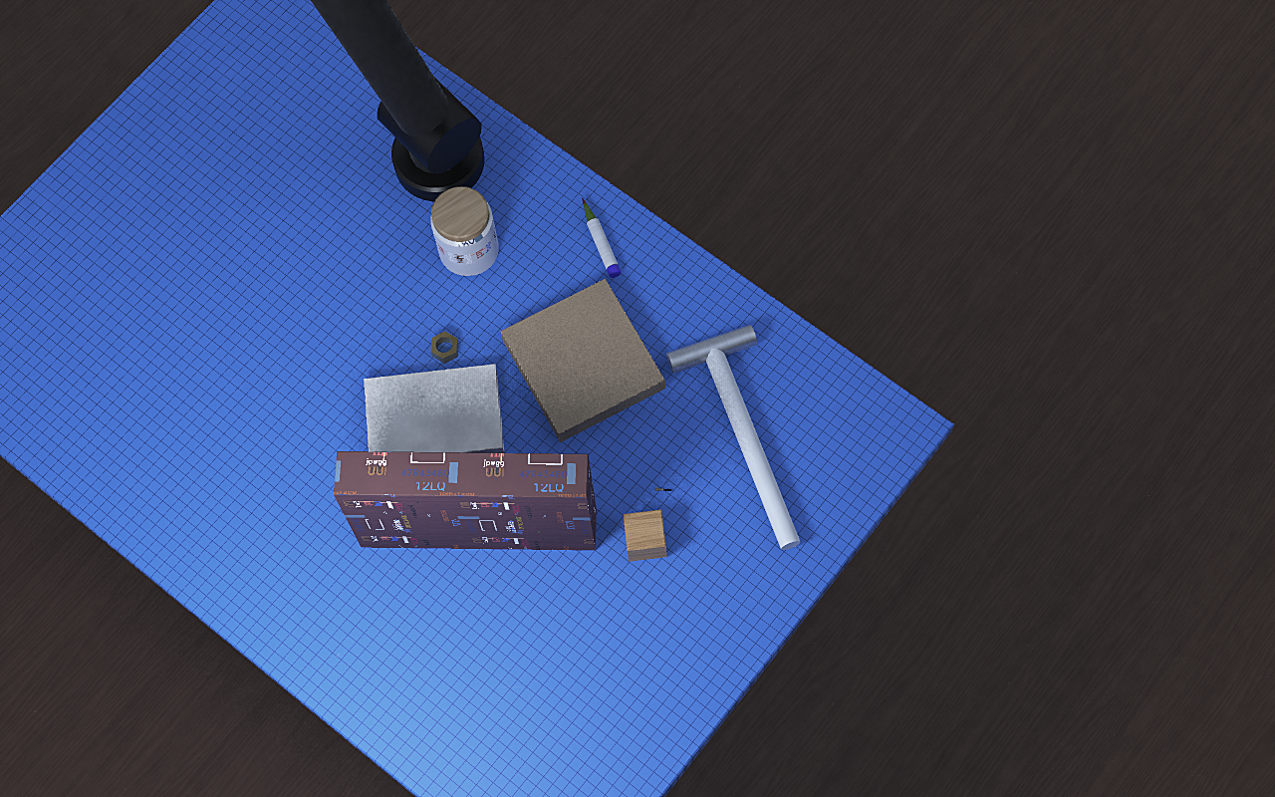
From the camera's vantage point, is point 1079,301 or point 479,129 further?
point 1079,301

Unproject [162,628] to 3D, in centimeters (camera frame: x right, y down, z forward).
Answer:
(-71.6, 34.6, 309.6)

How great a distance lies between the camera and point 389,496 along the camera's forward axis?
2.286 m

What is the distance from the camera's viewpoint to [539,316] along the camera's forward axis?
254.1cm

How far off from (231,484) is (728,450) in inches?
23.93

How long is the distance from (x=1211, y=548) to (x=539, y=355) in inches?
46.22

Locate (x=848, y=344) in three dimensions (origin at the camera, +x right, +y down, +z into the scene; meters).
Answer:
(0.332, -0.085, 3.232)

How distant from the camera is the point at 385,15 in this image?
2.242 meters

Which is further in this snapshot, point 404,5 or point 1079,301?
point 404,5

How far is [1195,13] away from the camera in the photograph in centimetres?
343.0

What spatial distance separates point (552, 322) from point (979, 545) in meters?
0.901

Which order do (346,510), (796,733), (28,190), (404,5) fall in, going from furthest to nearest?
(404,5) → (796,733) → (28,190) → (346,510)

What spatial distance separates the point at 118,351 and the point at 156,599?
0.656 meters

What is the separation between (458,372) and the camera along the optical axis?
99.25 inches

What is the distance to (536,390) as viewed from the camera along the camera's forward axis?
250.6 centimetres

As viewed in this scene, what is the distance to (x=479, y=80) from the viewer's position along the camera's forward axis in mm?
3423

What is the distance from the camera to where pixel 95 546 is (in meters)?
3.146
